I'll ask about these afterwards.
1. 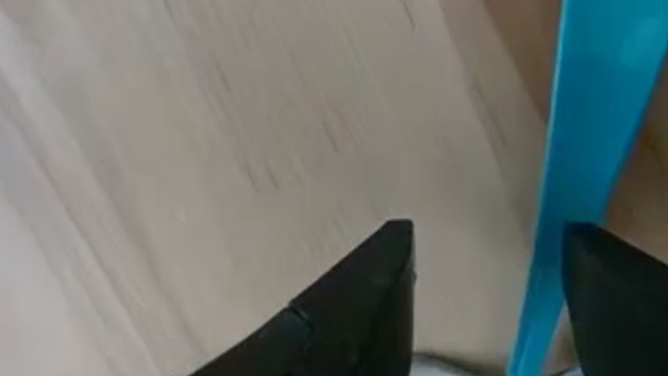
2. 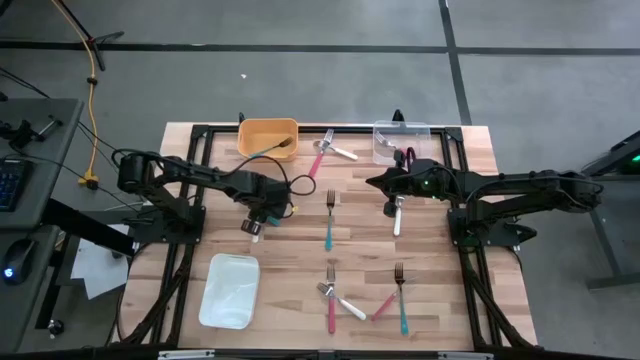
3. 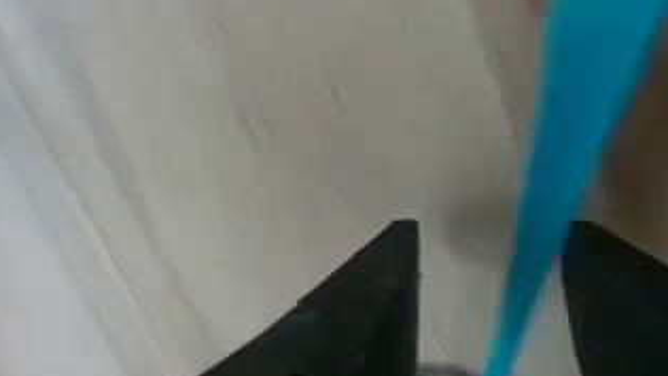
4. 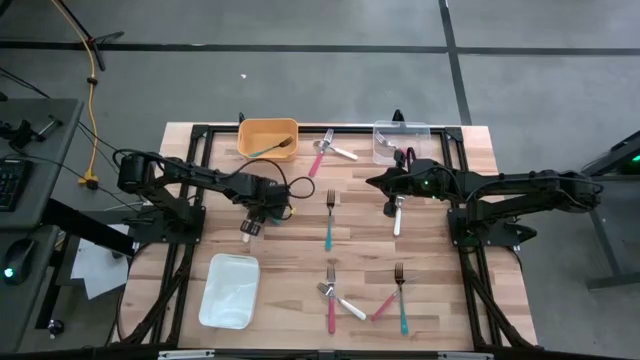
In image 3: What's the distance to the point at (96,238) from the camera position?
5.3 inches.
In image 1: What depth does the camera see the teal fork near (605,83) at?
3.7 inches.
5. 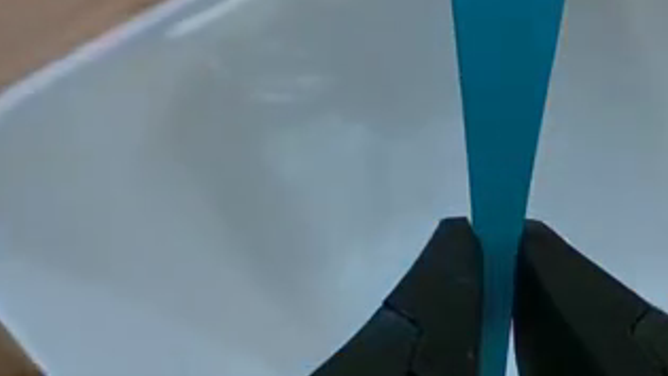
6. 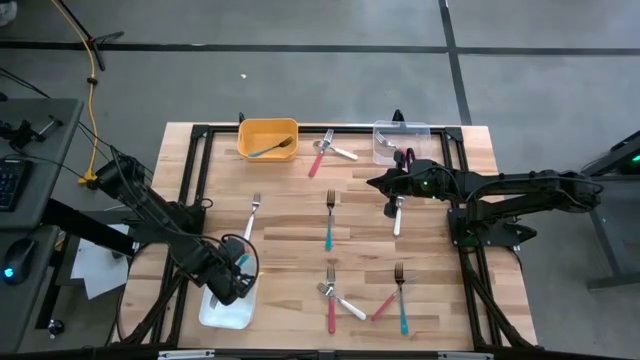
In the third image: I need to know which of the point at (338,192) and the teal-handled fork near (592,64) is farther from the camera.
The point at (338,192).
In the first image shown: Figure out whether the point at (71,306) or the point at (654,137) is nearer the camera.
The point at (654,137).
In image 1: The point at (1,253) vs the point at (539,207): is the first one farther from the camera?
Yes.
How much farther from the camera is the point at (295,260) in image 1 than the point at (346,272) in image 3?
1.4 inches.
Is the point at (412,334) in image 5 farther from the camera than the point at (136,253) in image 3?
No.
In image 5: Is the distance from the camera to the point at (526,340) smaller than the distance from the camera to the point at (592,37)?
Yes.
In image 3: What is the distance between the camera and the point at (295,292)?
5.0 inches.
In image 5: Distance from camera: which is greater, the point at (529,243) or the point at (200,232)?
The point at (200,232).
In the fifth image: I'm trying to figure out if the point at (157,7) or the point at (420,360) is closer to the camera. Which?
The point at (420,360).
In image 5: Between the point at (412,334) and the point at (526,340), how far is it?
0.9 inches.
